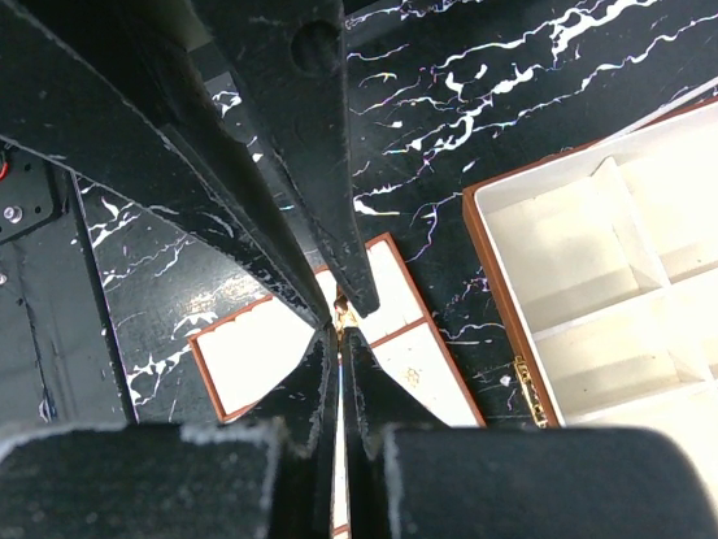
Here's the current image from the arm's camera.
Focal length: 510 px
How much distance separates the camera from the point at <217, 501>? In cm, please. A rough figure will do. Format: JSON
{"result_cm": 3}
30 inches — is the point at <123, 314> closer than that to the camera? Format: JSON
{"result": true}
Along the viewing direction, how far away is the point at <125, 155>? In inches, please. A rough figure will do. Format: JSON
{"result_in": 3}
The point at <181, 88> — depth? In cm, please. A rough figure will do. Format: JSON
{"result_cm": 8}
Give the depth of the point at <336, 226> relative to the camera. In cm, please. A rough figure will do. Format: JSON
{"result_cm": 11}
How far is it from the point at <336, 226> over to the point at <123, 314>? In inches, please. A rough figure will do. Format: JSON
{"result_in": 13}
